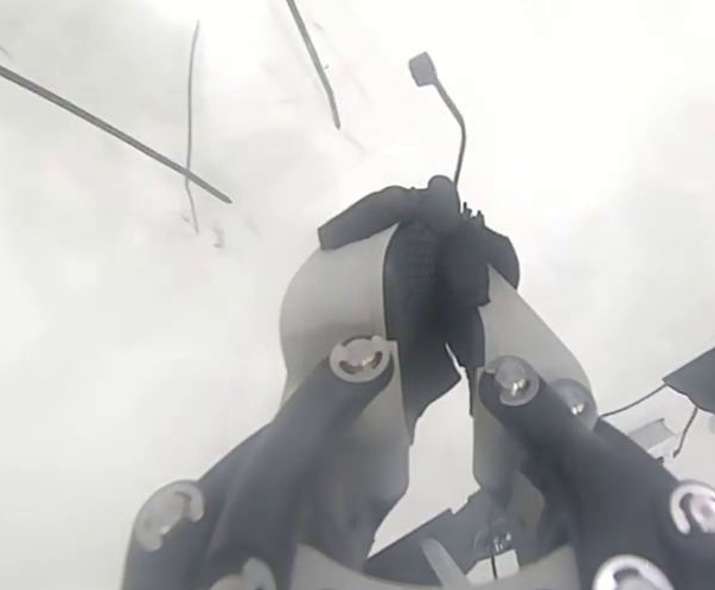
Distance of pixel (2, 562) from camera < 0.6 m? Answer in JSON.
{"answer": true}
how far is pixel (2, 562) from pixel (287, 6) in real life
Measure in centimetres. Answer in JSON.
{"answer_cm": 24.9}
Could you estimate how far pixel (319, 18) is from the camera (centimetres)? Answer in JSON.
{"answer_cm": 19.4}
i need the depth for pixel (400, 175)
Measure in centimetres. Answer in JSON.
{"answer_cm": 23.0}
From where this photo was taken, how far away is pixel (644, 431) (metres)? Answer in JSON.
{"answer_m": 1.448}
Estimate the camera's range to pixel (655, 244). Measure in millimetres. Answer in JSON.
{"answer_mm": 293}
